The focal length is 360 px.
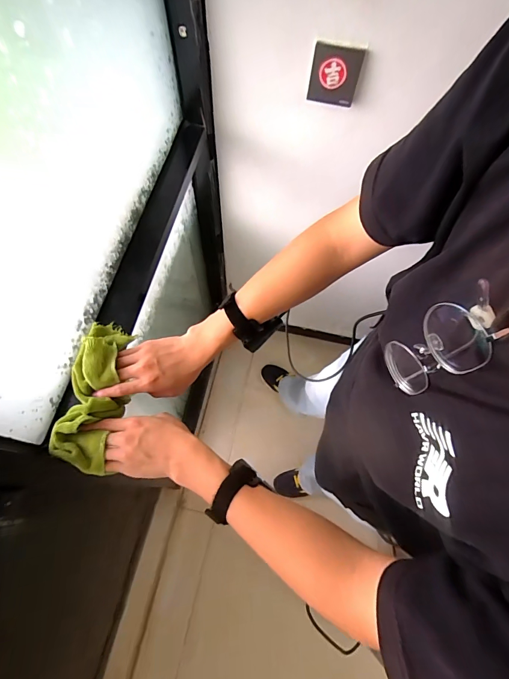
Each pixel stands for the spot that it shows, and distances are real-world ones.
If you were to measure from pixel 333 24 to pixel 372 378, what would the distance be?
0.551 meters

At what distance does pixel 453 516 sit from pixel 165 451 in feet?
1.058

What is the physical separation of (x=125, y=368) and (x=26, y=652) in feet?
3.185

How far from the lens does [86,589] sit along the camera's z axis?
109.6 centimetres

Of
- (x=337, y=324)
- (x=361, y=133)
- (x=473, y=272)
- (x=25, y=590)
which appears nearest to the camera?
(x=473, y=272)

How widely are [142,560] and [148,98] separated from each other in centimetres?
135.7

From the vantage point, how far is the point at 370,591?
291 millimetres

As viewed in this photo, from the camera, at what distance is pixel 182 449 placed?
1.444 feet

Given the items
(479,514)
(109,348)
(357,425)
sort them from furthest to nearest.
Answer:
1. (109,348)
2. (357,425)
3. (479,514)

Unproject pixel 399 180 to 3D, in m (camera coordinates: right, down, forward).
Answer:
(0.129, -0.141, 0.318)

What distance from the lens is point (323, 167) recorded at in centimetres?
78.9

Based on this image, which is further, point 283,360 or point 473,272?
point 283,360

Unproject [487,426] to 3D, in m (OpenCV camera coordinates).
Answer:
(0.134, 0.050, 0.205)

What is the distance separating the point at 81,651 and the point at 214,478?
1.045 metres

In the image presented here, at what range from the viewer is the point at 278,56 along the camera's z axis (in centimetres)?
63.9

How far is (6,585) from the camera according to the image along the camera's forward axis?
3.163ft

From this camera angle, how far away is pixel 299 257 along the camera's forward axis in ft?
1.388

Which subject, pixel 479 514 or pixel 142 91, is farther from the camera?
pixel 142 91

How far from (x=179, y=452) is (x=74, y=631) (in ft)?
3.321

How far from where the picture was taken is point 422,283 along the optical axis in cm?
29.0

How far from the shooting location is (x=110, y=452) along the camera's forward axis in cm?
46.1

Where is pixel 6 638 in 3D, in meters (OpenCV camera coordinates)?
(-0.630, 0.762, 0.910)

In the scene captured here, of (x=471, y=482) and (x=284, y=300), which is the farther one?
(x=284, y=300)
